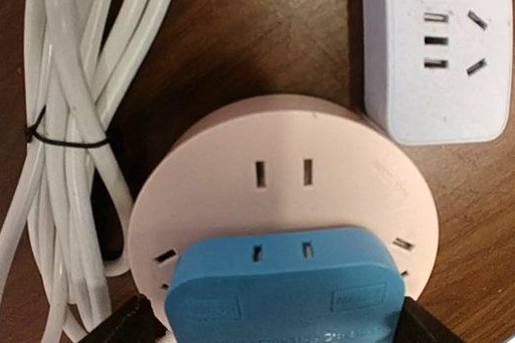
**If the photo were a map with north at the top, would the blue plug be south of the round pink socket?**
yes

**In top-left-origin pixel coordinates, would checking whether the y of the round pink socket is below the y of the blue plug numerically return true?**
yes

